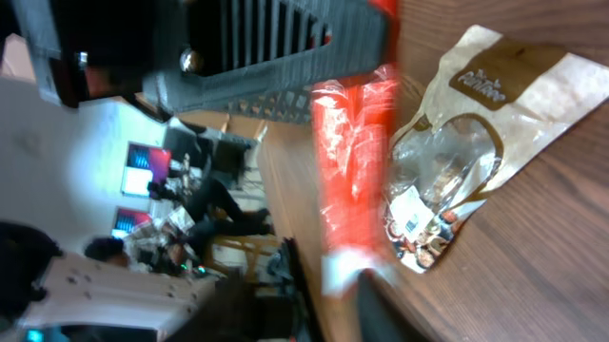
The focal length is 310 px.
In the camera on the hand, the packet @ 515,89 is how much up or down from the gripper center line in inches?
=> up by 1.1
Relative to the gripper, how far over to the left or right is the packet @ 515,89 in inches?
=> right by 6.9
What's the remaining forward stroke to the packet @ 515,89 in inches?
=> 7.3
